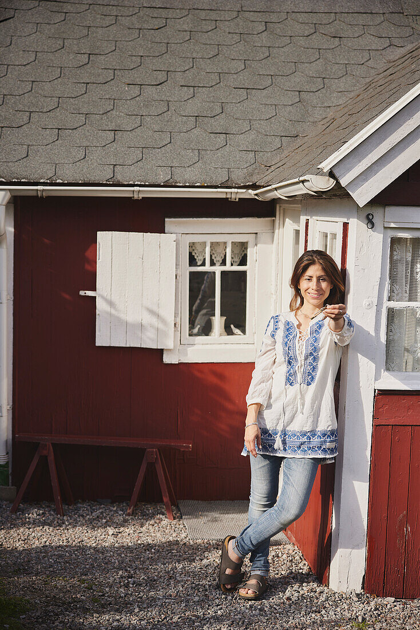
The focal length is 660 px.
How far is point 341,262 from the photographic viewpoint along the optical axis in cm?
445

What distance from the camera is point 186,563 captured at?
16.6ft

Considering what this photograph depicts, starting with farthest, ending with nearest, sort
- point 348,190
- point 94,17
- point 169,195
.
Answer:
point 94,17 > point 169,195 > point 348,190

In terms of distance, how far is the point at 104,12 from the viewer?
688cm

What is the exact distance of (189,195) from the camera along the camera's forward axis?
569 cm

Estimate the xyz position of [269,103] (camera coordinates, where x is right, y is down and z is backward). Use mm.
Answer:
(575, -2052, -6434)

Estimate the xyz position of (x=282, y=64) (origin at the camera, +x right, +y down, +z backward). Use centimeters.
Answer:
(74, -254, -671)

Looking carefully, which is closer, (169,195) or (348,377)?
(348,377)

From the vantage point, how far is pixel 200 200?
19.7 ft

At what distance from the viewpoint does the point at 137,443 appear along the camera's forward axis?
233 inches

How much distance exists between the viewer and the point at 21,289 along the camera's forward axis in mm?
6008

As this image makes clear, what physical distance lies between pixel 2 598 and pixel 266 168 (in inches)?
157

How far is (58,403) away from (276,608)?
2.74 metres

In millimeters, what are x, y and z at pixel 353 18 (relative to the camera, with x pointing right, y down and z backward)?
(1554, -3197, -7156)

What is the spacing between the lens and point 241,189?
5.73 metres

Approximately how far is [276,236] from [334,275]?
1.85 m

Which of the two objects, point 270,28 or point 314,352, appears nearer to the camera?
point 314,352

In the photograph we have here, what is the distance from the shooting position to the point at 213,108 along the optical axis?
632 cm

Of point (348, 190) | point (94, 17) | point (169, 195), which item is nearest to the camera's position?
point (348, 190)

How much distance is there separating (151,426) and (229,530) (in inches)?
46.7

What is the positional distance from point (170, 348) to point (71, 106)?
8.01 feet

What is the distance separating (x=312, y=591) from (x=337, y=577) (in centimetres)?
22

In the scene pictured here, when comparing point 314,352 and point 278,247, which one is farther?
point 278,247
